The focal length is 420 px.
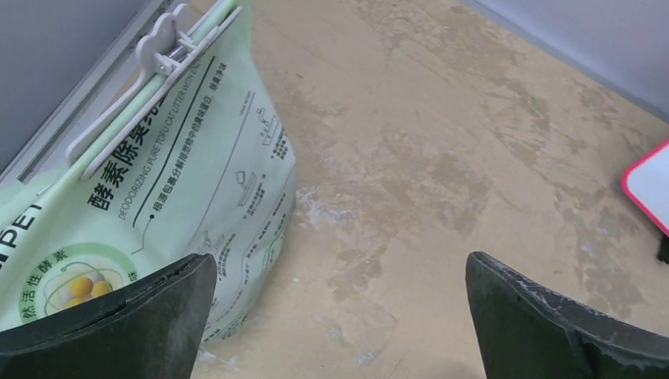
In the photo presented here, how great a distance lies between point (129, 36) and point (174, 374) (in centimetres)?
43.6

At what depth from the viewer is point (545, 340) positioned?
3.28 inches

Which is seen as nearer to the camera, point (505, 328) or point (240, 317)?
point (505, 328)

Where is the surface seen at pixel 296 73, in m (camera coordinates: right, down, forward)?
(-0.041, -0.128, 0.468)

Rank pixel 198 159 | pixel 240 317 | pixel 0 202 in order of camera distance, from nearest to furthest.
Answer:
pixel 0 202 < pixel 198 159 < pixel 240 317

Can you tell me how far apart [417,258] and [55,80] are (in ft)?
1.30

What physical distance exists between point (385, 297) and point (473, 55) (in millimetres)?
326

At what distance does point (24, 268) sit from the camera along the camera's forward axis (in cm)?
18.5

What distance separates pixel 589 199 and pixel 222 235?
449 mm

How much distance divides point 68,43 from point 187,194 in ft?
0.90

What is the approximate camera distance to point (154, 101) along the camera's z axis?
0.21 meters

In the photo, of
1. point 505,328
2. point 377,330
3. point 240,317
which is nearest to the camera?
point 505,328

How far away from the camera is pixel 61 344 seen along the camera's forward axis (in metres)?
0.07

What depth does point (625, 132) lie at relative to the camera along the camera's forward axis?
21.41 inches

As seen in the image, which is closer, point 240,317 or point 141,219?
point 141,219

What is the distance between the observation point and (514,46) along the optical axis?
546mm

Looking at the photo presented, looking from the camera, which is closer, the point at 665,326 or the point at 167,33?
the point at 167,33

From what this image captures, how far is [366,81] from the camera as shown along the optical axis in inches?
19.00

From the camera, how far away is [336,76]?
1.564 feet

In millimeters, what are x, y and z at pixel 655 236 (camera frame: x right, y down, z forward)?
(407, 59, 504)

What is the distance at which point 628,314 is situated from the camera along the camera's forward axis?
464 mm

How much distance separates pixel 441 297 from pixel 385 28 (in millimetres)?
321

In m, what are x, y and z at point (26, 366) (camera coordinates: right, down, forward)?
(-0.047, 0.027, 0.067)
